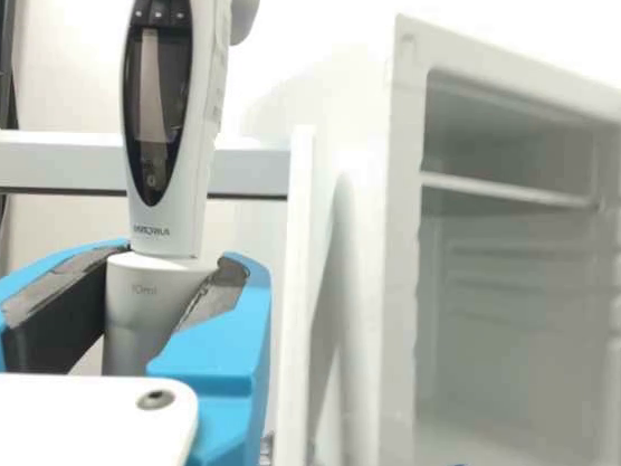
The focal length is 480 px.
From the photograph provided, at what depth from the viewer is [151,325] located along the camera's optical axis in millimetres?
119

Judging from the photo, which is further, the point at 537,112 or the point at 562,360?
the point at 562,360

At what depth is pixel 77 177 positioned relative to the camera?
0.39 metres

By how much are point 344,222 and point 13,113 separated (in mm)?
1117

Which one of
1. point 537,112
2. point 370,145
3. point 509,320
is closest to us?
point 370,145

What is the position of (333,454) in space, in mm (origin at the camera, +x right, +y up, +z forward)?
(19, -182, 407)

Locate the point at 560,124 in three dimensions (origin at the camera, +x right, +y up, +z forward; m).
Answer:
(0.265, 0.115, 0.514)

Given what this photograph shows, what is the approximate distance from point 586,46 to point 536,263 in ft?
0.85

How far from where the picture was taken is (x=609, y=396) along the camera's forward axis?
0.50 meters

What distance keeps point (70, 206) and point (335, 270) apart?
100.7 centimetres

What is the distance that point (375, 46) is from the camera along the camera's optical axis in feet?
1.24

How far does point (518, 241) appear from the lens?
597 mm

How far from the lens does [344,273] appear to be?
403 mm

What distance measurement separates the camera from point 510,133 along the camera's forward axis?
21.64 inches

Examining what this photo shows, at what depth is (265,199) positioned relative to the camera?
0.39 m

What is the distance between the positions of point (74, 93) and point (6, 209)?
0.33m

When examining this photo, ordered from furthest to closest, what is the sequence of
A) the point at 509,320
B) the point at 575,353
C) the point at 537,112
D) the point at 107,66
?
the point at 107,66
the point at 509,320
the point at 575,353
the point at 537,112

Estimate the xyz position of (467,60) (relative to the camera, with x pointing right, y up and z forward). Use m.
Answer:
(0.126, 0.139, 0.389)

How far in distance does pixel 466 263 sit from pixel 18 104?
113.5 cm

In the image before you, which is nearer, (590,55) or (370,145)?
(370,145)

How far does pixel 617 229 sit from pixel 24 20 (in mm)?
1365

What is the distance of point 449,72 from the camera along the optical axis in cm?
38.3

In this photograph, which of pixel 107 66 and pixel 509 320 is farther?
pixel 107 66
